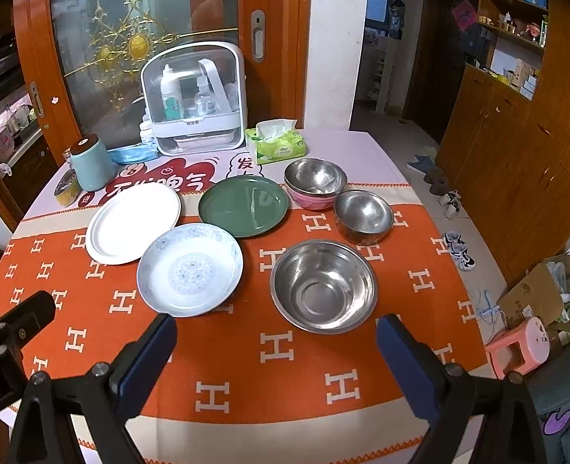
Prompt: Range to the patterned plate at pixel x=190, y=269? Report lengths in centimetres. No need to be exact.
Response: 40

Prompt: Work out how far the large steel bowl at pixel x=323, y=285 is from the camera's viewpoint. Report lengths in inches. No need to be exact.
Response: 15

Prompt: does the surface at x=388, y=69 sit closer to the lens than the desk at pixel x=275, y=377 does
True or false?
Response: false

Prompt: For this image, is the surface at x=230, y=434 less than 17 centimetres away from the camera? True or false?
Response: false

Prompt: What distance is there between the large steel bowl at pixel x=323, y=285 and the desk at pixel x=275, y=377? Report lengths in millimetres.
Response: 161

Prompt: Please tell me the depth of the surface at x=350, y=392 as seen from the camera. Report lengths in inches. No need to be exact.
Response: 11

